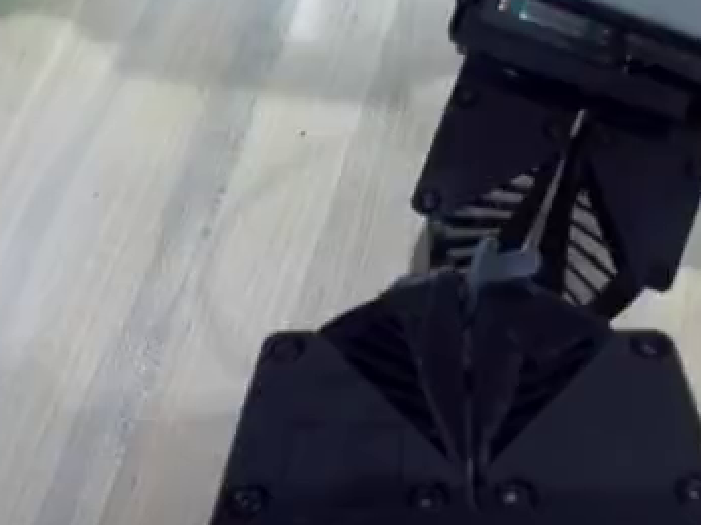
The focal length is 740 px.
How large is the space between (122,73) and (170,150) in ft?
0.147

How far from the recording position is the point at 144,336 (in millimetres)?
323

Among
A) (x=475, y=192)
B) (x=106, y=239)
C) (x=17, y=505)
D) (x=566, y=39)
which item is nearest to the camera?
(x=566, y=39)

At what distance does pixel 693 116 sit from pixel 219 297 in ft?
0.669

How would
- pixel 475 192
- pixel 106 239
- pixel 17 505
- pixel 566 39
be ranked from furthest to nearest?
pixel 106 239 → pixel 17 505 → pixel 475 192 → pixel 566 39

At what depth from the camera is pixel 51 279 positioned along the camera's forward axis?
1.082 ft

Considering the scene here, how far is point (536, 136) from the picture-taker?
0.746 ft

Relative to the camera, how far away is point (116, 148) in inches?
13.59

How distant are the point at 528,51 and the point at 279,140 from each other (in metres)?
0.155

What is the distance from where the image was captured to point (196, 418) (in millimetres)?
313

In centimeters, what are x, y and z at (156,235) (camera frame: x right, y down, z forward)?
(-8.2, -1.2, 33.4)

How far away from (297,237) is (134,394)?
0.092m

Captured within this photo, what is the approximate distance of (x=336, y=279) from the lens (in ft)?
1.072

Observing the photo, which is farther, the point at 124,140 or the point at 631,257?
the point at 124,140

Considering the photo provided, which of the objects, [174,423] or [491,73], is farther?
[174,423]

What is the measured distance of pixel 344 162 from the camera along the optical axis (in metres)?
0.342

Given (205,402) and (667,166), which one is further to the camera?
(205,402)

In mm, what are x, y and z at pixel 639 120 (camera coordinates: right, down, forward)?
(90, -45, 220)

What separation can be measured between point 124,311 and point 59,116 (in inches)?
3.76

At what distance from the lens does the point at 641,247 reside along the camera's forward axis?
0.730ft

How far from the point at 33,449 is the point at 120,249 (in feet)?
0.278

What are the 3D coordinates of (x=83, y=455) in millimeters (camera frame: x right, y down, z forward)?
(-102, 75, 311)

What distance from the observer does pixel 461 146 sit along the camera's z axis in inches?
9.11
